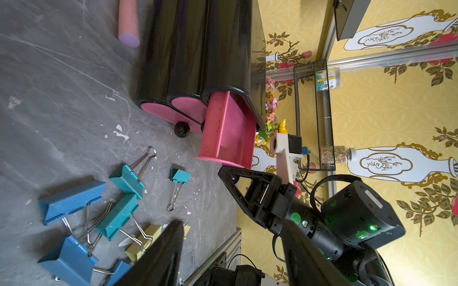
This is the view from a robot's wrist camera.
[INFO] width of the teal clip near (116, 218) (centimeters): 2.6
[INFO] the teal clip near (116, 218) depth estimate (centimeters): 20.4
